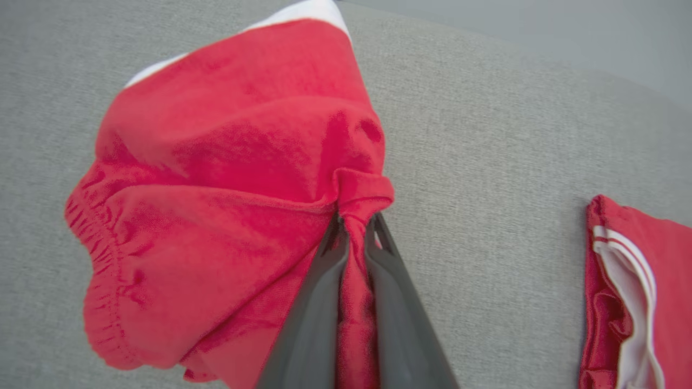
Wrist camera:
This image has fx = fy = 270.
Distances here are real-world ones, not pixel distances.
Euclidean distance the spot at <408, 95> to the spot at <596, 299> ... 20 centimetres
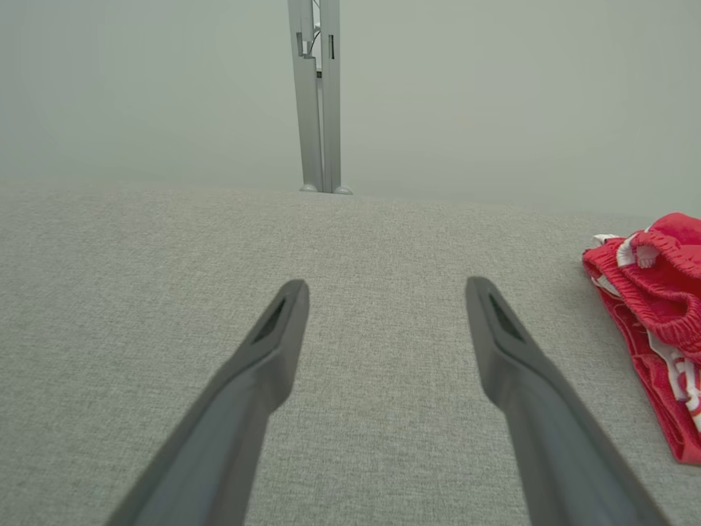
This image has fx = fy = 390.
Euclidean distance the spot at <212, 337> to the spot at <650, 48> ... 72 centimetres
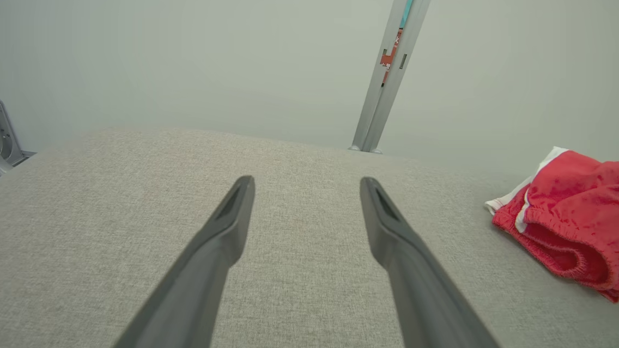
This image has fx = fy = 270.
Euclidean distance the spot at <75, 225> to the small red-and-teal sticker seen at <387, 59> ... 66 centimetres
